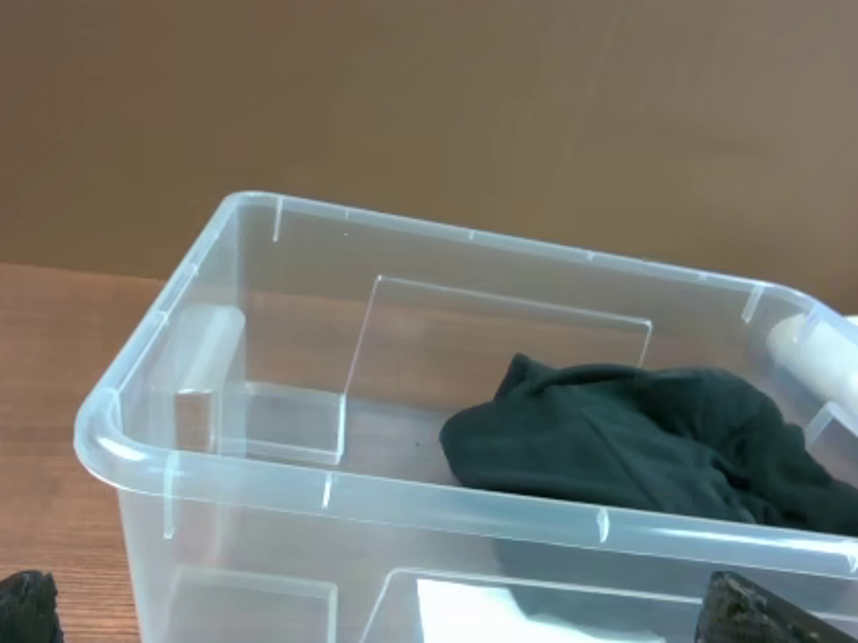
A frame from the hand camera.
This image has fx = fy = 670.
Operator: distance gripper fingertips→the black garment @ (648,439) in inches? Return JSON.
Robot: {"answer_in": 12.1}
